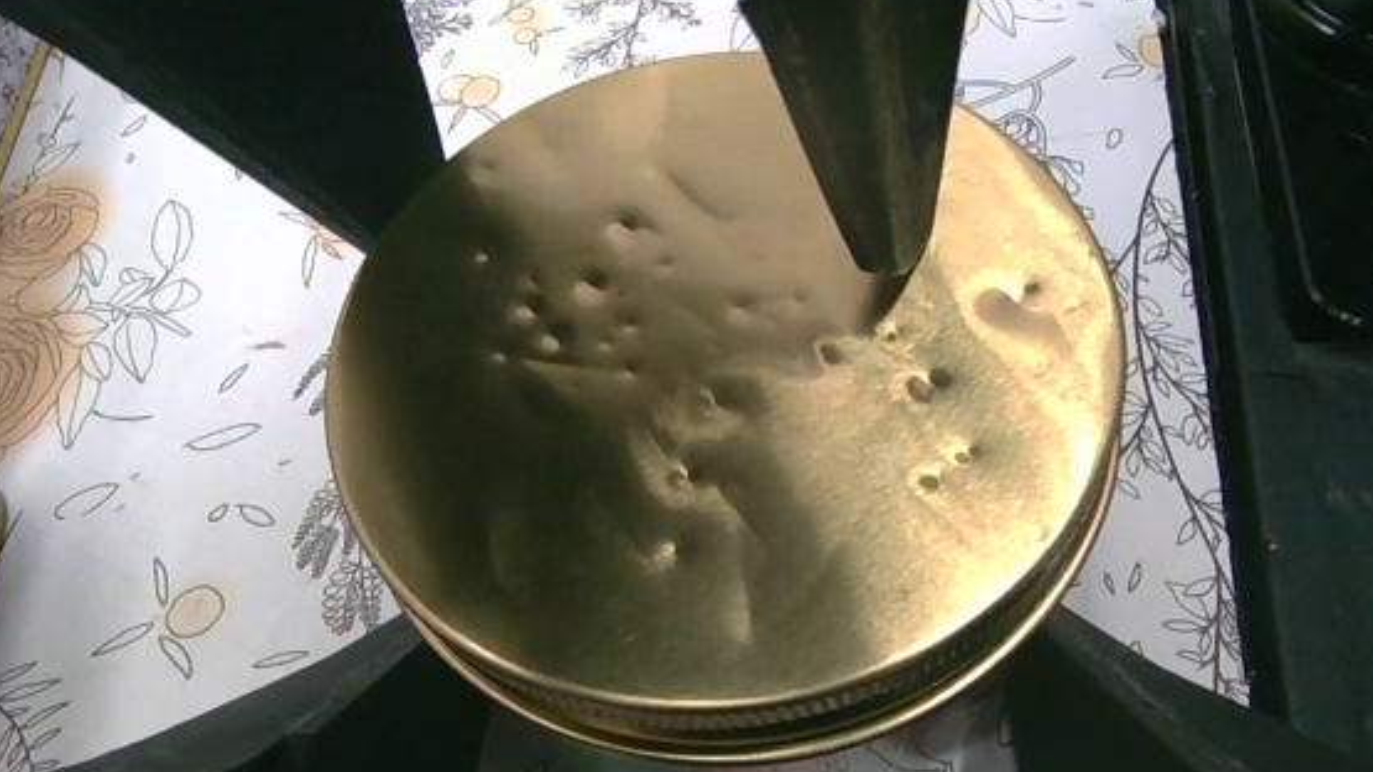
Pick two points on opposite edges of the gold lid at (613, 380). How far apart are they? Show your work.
Actual size: about 8.0 cm
Opposite edges: (346, 309), (1098, 511)
Apparent size = sqrt((1098 - 346)^2 + (511 - 309)^2) = 779 px
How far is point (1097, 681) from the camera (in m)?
0.108
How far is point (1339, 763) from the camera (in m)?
0.084
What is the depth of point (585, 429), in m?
0.094
